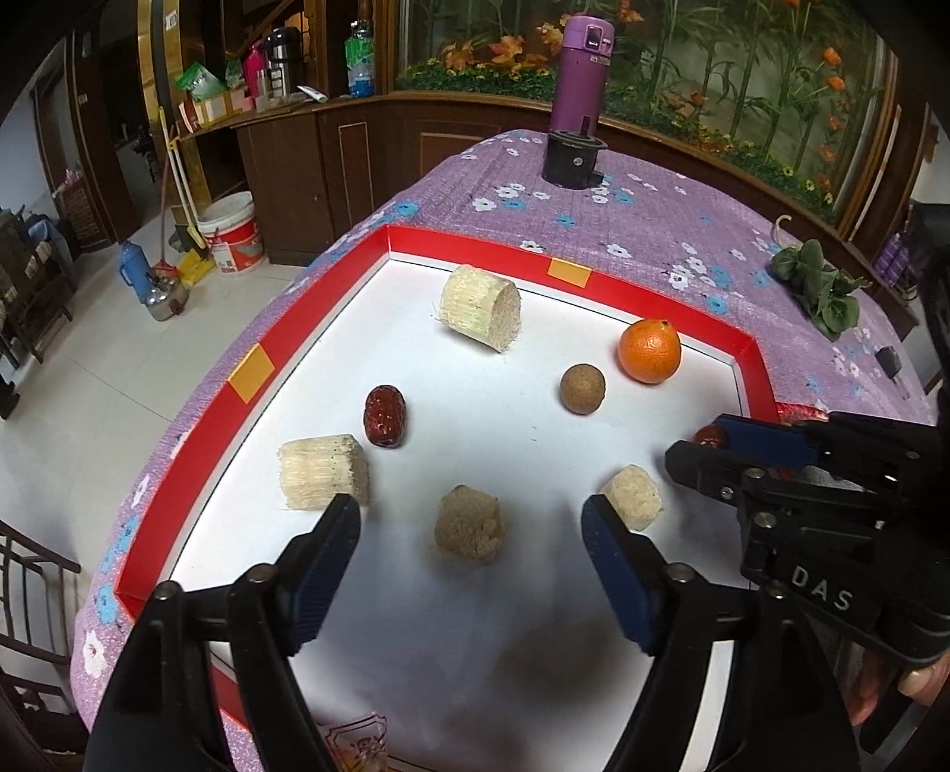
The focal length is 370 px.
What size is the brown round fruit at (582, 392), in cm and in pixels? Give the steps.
Real size ≈ 2.3 cm
Opposite edges: (582, 364), (582, 414)
Apparent size = 414 − 364 = 50 px
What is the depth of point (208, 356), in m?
1.127
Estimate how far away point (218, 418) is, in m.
0.134
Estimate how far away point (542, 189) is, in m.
0.340
